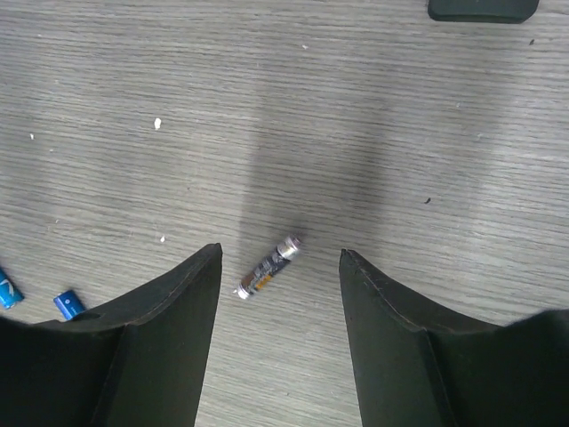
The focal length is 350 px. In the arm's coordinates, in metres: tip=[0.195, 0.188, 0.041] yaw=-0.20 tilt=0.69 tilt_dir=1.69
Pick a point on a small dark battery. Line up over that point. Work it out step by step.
Small dark battery: pixel (287, 249)
Going straight down, the gripper lands at: (293, 238)
Offset right in the picture ≈ -0.002 m
Offset up in the picture ≈ -0.005 m
Picture right, in the arm's axes = (cos(yaw), sin(yaw)) = (cos(-0.20), sin(-0.20)) = (0.980, -0.199)
Picture up, in the arm's axes = (-sin(yaw), cos(yaw)) = (0.199, 0.980)
Move = offset right × picture right + offset up × picture up = -0.002 × (0.980, -0.199) + (-0.005) × (0.199, 0.980) = (-0.003, -0.005) m
Target = tip + move = (0.195, 0.188) + (-0.003, -0.005) = (0.192, 0.183) m
Distance to move = √((-0.003)² + (-0.005)²) = 0.006 m
Lined up to begin with (within 0.02 m)? 0.006 < 0.02, so yes
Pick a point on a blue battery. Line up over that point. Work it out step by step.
Blue battery: pixel (68, 302)
Going straight down, the gripper lands at: (293, 238)
Offset right in the picture ≈ -0.138 m
Offset up in the picture ≈ -0.049 m
Picture right, in the arm's axes = (cos(yaw), sin(yaw)) = (cos(-0.20), sin(-0.20)) = (0.980, -0.199)
Picture up, in the arm's axes = (-sin(yaw), cos(yaw)) = (0.199, 0.980)
Move = offset right × picture right + offset up × picture up = -0.138 × (0.980, -0.199) + (-0.049) × (0.199, 0.980) = (-0.145, -0.021) m
Target = tip + move = (0.195, 0.188) + (-0.145, -0.021) = (0.050, 0.167) m
Distance to move = √((-0.145)² + (-0.021)²) = 0.147 m
Lined up to begin with (within 0.02 m)? 0.147 ≥ 0.02, so no
